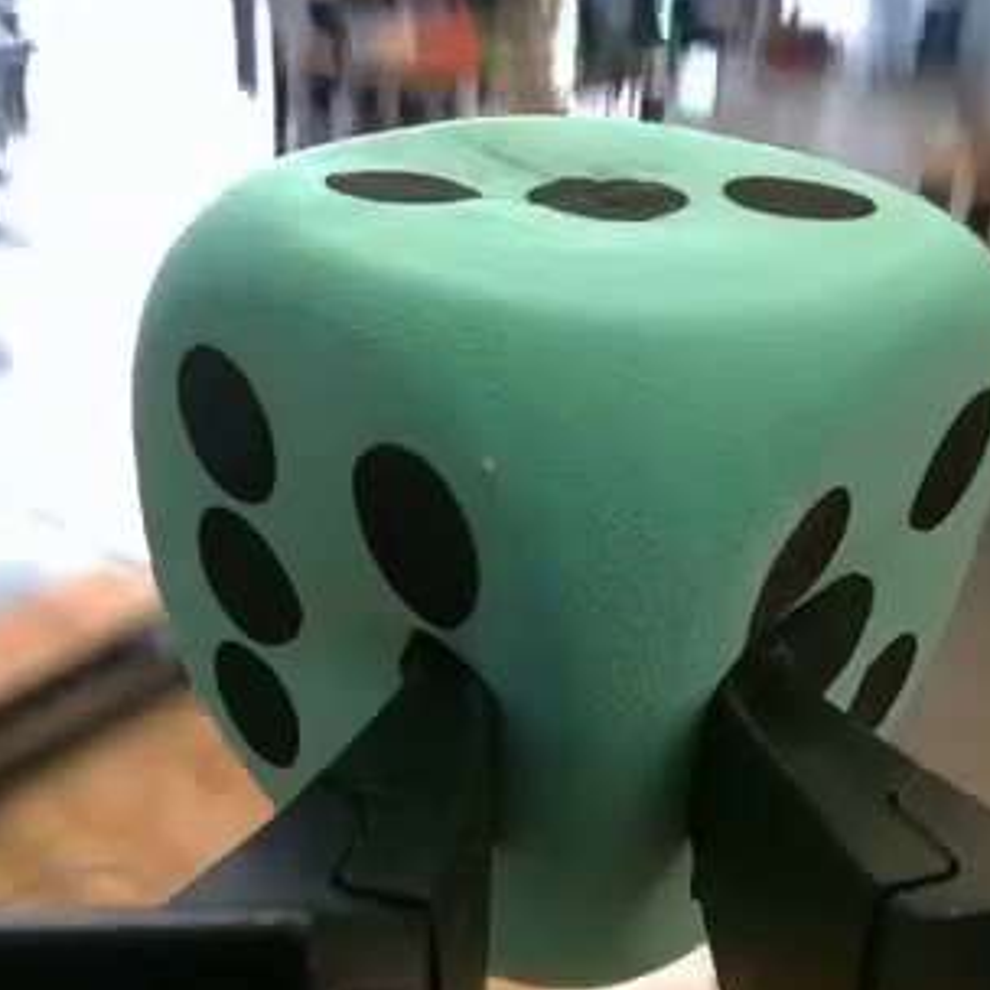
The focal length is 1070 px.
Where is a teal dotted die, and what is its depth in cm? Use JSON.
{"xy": [578, 379], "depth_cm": 8.5}
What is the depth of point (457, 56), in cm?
398.3
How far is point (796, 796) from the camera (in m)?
0.07
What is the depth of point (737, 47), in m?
4.23
